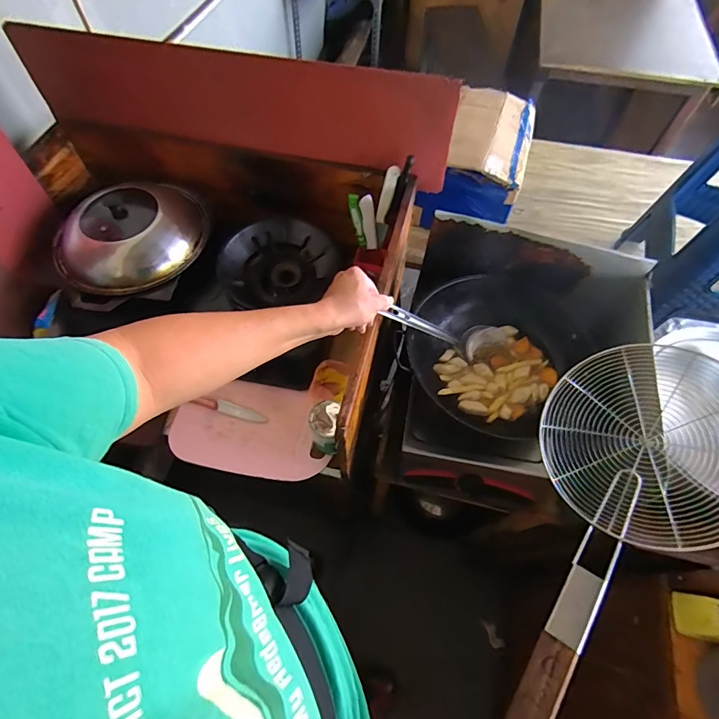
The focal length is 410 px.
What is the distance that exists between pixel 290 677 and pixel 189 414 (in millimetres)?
632

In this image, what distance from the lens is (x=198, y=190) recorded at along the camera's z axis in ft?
3.184

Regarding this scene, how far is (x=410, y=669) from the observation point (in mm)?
1239

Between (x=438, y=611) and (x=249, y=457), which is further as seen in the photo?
(x=438, y=611)

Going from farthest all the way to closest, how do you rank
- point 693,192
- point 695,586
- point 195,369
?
point 693,192 > point 695,586 > point 195,369

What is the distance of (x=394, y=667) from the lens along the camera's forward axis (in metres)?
1.248

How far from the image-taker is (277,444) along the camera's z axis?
834 millimetres

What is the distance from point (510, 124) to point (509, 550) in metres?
1.220

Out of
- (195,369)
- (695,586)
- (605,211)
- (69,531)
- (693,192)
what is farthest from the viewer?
(605,211)

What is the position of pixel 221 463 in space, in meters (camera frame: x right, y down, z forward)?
(-0.278, 0.209, 0.820)

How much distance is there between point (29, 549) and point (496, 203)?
1063 mm

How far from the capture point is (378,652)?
1.272 metres

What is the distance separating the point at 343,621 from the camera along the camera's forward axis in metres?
1.310

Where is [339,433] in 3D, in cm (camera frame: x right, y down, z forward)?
(-2.9, 10.5, 57.9)

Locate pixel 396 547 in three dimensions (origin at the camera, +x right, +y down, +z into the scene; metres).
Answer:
(0.123, 0.630, 1.366)

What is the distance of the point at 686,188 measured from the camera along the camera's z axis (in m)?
0.932

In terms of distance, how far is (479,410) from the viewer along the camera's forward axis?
74.5 centimetres

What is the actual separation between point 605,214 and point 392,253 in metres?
0.838

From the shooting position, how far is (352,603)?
1329 millimetres

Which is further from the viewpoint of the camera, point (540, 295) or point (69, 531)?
point (540, 295)

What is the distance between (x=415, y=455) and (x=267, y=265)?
532 millimetres

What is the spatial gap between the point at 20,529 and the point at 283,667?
216mm

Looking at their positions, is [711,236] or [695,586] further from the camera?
[711,236]
